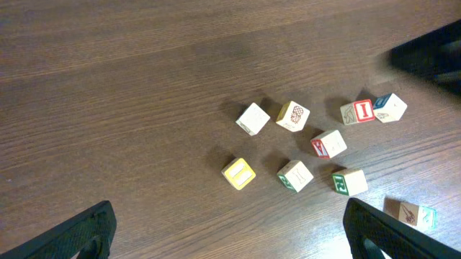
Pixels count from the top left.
To pick up the yellow-bordered block at (239,173), how wide is it across in cm? 3.2
What distance is the red-bordered block at (362,105) from the camera at in cm? 33.4
How far is the yellow-bordered block at (239,173) from where the picture was taken in cm? 29.2
